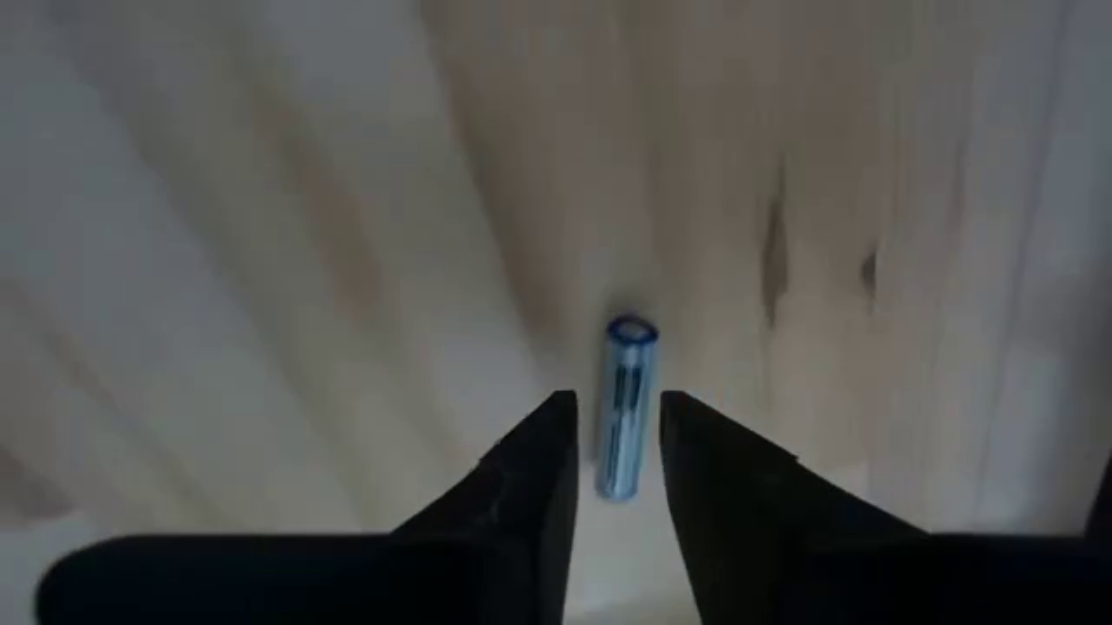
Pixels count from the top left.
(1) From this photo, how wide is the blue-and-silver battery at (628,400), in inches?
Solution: 0.4 in
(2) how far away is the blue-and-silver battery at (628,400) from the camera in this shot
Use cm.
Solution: 12.0 cm
